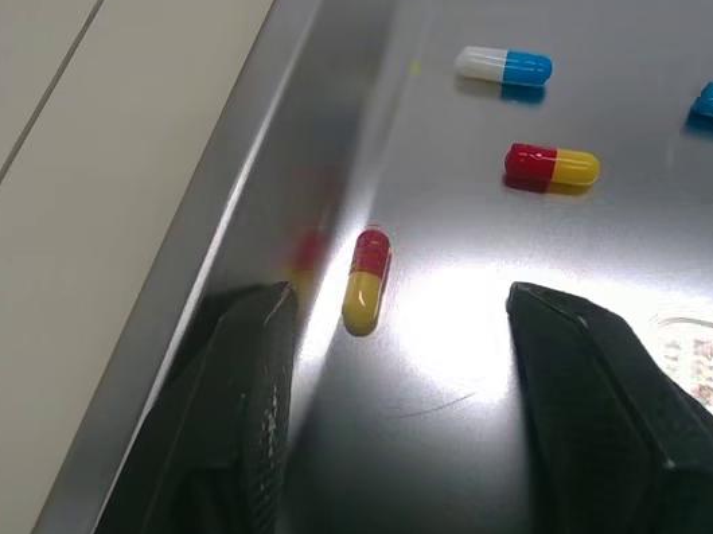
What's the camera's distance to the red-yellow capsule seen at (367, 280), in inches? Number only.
4.2
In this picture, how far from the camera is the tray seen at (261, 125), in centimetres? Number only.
10.3
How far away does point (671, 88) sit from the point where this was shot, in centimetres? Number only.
12.1
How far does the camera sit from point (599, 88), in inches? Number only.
4.9
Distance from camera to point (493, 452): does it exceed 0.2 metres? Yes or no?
No.
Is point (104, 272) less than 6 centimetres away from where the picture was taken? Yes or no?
No.
